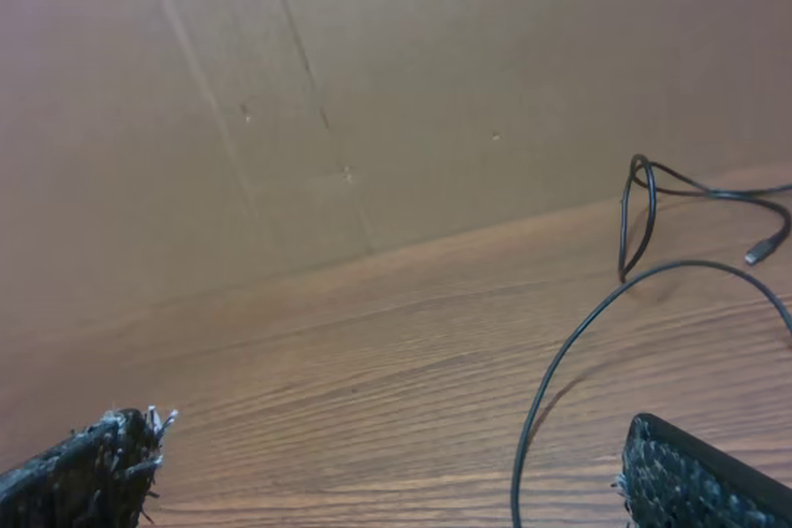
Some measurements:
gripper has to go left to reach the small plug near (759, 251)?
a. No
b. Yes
a
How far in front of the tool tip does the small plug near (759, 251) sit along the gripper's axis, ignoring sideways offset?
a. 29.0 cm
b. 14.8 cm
a
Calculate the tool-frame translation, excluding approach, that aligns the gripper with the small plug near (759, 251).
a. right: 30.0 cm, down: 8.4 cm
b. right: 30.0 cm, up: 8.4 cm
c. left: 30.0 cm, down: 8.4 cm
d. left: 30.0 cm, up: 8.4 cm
a
